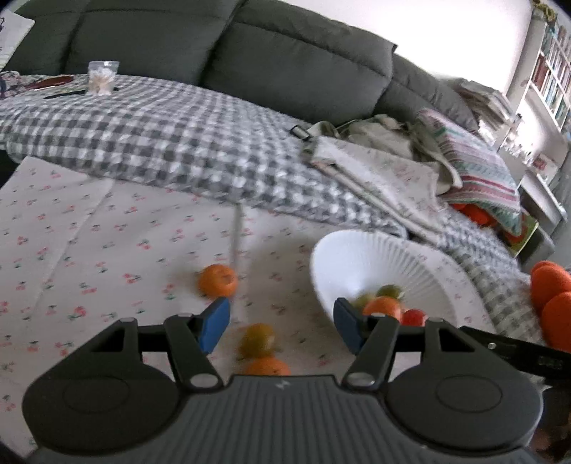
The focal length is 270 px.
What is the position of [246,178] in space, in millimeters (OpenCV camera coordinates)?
(-53, -90, 382)

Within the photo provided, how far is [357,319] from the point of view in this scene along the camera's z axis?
0.10 metres

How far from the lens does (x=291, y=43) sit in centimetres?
70.7

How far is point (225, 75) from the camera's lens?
0.72m

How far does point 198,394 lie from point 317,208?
0.37 metres

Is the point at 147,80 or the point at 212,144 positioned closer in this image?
the point at 212,144

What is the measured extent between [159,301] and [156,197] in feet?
0.55

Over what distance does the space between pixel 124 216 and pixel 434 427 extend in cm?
34.4

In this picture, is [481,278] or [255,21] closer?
[481,278]

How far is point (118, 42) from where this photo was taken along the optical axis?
0.59m

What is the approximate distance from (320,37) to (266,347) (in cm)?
93.5

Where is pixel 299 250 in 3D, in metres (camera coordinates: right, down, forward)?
(0.023, 0.014, 0.355)

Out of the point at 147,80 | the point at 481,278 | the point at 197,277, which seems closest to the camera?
the point at 197,277

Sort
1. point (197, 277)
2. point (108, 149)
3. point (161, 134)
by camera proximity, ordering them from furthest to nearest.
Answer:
point (161, 134) → point (108, 149) → point (197, 277)

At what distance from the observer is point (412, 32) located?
843 millimetres

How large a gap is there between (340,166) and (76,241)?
414 millimetres

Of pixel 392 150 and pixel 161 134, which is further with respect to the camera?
pixel 392 150

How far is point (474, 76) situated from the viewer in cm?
96.2

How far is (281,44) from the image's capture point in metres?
0.71

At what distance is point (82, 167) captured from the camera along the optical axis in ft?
1.00

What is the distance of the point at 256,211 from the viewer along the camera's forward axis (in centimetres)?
37.6

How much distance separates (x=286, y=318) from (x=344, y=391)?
0.691 feet

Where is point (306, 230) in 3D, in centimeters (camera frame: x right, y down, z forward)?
(3.5, -1.3, 38.6)
